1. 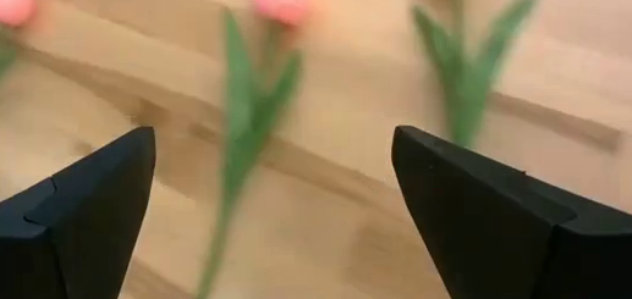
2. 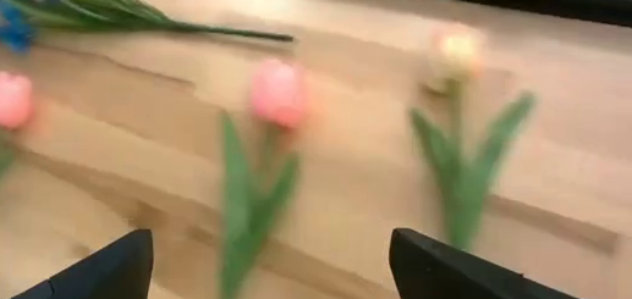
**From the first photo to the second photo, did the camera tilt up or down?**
Up

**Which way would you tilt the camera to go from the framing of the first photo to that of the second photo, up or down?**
Up

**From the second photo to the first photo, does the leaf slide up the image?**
Yes

